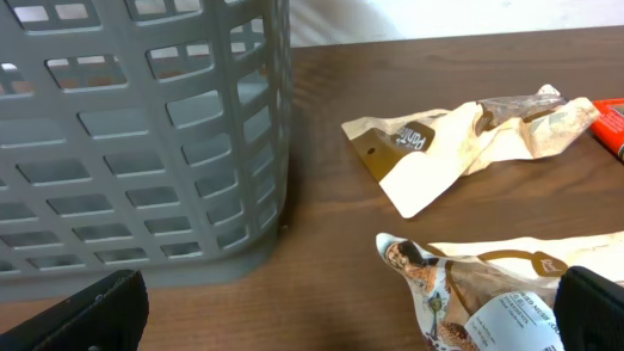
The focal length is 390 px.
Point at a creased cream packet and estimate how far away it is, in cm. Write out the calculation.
Pixel: (425, 148)
Edge pixels: (370, 170), (581, 132)
Span in pixels = √((581 − 370)² + (170 − 132)²) = 214 px
True span ≈ 17.8 cm
Depth = focal length × true span ÷ span in pixels = 390 × 17.8 ÷ 214 = 32.4 cm
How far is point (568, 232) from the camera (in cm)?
28.6
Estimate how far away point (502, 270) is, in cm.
25.9
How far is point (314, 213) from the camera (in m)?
0.310
